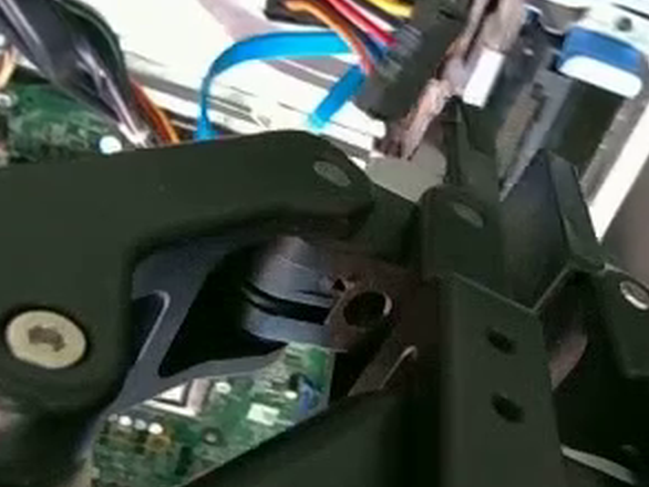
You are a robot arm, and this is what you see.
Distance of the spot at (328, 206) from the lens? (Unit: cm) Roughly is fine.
around 11 centimetres
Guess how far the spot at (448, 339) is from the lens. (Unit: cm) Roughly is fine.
around 9 centimetres
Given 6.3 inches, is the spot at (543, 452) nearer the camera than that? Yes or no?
yes
